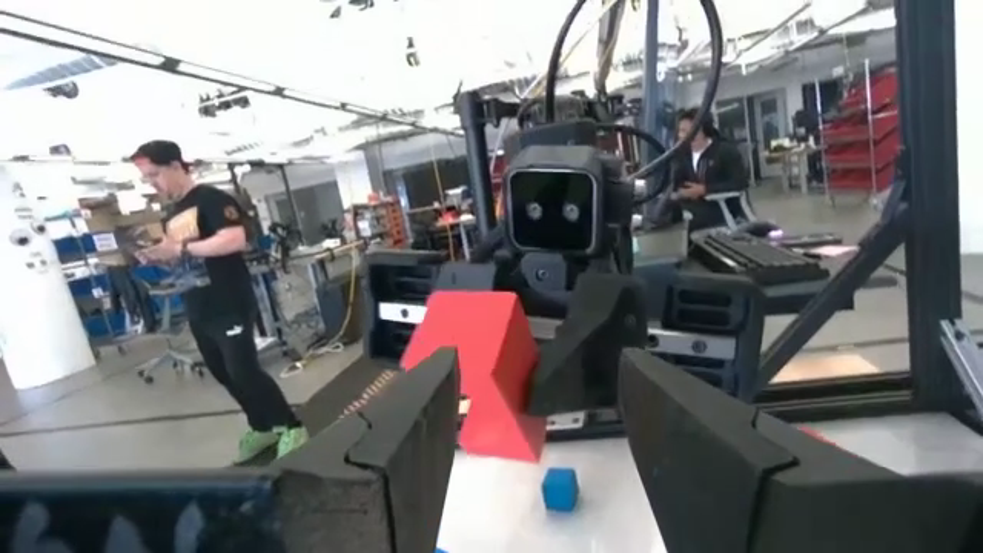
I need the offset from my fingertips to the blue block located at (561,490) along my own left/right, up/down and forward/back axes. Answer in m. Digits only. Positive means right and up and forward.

[+0.056, -0.320, +0.308]

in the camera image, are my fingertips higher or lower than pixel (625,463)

Higher

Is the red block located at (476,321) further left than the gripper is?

Yep

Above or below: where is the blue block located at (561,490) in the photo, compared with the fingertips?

Below

